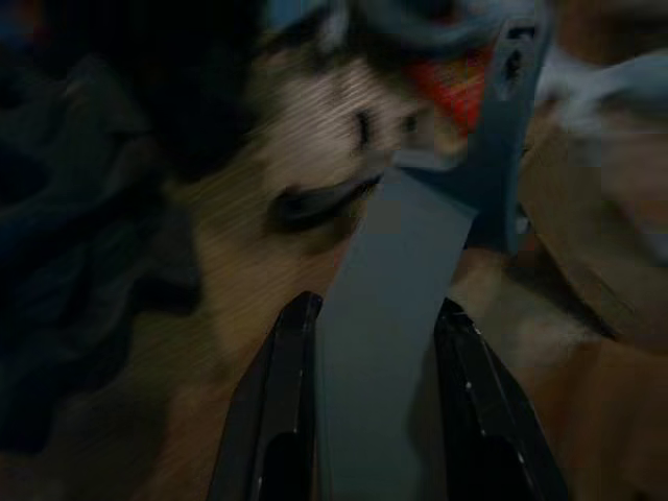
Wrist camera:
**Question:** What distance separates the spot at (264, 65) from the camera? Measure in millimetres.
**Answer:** Roughly 194 millimetres.

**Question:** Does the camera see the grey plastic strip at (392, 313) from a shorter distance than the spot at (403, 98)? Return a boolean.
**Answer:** True

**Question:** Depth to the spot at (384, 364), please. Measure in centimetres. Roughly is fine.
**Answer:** Roughly 9 centimetres.

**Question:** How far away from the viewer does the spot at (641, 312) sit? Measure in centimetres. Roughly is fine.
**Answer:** Roughly 15 centimetres.

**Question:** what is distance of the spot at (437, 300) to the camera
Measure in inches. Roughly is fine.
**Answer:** Roughly 4 inches.

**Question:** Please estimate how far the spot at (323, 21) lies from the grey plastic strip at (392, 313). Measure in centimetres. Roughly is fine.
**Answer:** Roughly 16 centimetres.

